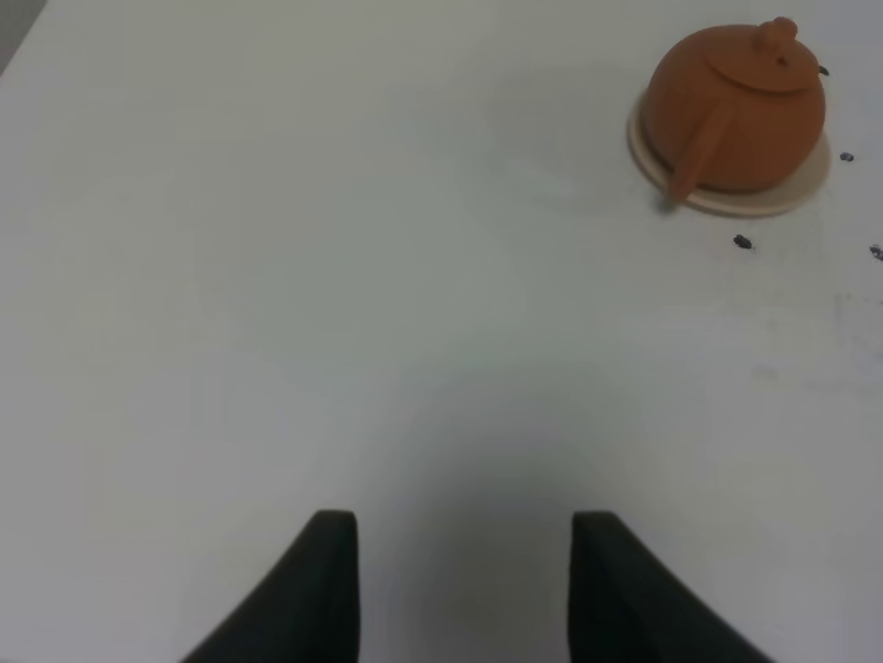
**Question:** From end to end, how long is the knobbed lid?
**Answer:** roughly 2.0 inches

